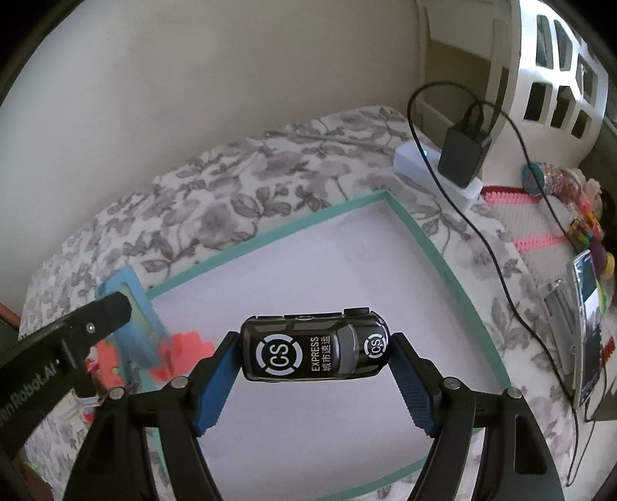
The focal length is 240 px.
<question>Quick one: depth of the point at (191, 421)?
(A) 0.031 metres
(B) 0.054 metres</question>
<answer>B</answer>
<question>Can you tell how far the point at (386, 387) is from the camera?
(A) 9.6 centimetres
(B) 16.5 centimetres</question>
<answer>B</answer>
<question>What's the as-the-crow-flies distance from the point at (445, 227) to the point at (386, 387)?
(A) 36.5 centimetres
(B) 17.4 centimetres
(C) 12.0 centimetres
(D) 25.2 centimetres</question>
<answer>B</answer>
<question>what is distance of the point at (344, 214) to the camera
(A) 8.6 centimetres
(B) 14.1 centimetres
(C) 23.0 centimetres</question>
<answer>C</answer>
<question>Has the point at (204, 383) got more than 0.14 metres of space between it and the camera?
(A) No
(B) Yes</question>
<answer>A</answer>
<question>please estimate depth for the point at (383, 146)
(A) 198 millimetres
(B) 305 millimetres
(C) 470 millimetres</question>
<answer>B</answer>
